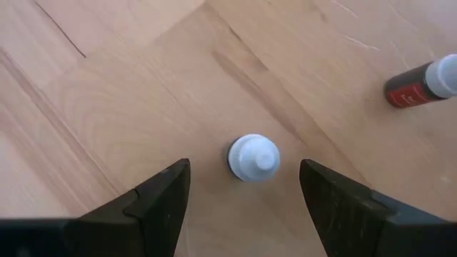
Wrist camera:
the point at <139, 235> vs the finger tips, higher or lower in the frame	Lower.
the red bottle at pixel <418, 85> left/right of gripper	Right.
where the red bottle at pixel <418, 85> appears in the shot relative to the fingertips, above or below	Above.
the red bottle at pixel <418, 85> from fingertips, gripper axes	Right 81 mm; up 36 mm; forward 15 mm.
